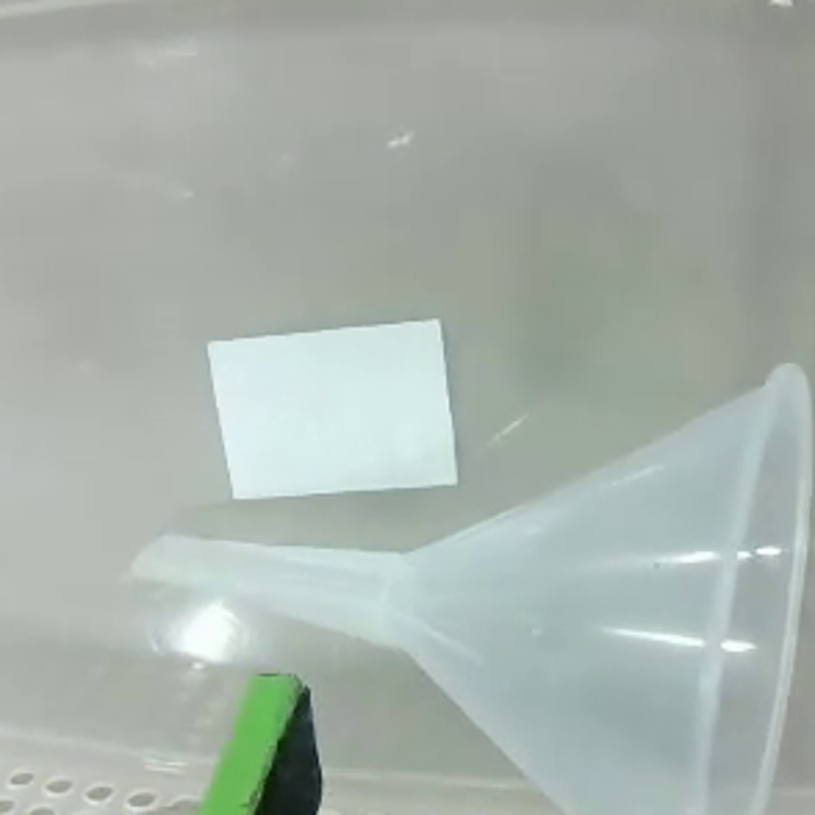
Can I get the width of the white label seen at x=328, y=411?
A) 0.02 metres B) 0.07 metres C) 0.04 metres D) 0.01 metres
C

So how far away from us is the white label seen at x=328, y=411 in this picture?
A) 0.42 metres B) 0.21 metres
B

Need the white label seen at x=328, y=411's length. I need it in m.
0.05 metres.

